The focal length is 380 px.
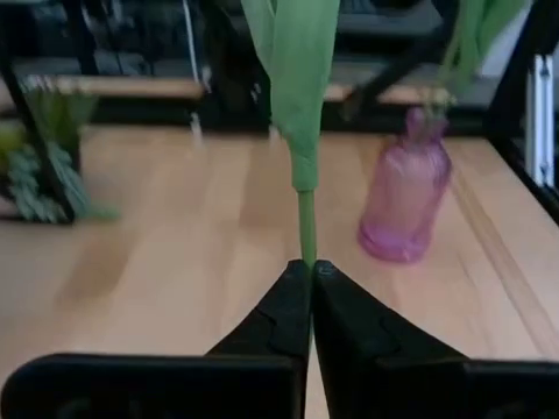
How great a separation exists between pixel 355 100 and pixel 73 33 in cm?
186.1

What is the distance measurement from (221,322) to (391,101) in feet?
1.451

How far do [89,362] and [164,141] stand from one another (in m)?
0.504

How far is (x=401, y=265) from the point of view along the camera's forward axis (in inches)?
13.69

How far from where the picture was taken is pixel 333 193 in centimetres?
42.9

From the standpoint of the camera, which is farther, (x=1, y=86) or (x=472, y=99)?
(x=472, y=99)

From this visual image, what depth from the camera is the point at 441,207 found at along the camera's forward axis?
0.418 metres

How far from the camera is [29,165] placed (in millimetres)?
337

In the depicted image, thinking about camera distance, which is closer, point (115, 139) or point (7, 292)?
point (7, 292)

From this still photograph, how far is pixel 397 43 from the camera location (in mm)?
751

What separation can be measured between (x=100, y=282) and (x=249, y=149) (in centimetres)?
25.5

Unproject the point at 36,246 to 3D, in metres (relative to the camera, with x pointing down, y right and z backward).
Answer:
(0.035, -0.232, -0.346)

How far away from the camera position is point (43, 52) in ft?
9.963

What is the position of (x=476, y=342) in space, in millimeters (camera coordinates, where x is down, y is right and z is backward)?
(101, 149, -290)

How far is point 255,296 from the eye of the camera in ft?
1.029

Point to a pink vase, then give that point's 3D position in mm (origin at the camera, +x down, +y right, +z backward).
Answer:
[405, 193], at (-13, 103, -312)

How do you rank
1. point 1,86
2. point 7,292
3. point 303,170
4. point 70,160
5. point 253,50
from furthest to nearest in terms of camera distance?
point 253,50
point 70,160
point 7,292
point 1,86
point 303,170

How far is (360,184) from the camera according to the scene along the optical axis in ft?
1.462
